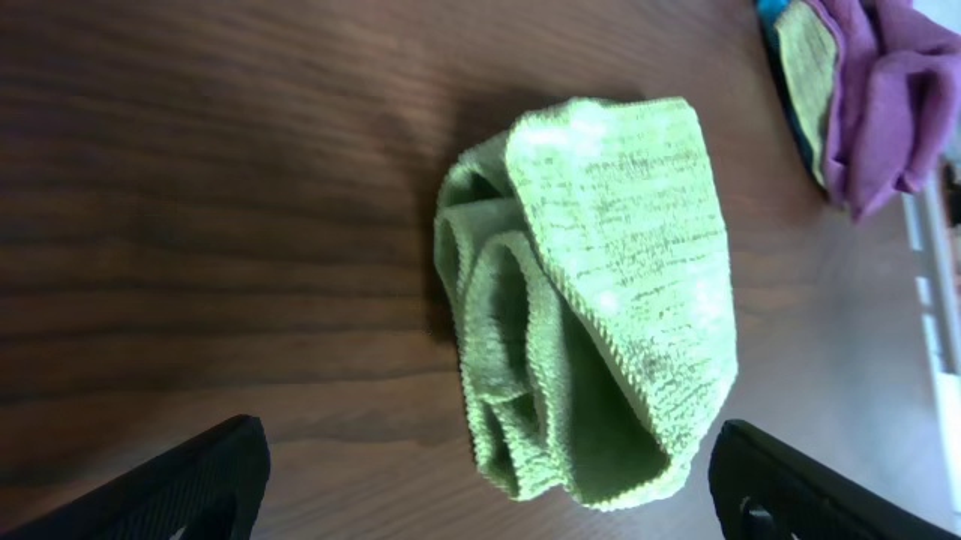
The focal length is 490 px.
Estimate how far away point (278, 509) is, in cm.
12.3
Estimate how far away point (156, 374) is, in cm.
11.0
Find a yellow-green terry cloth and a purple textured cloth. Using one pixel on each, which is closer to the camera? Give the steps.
Yellow-green terry cloth: pixel (581, 237), depth ≈ 15.7 cm
Purple textured cloth: pixel (895, 99), depth ≈ 36.9 cm
Depths: 15.7 < 36.9
Closer to the camera: yellow-green terry cloth
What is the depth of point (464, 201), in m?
0.162
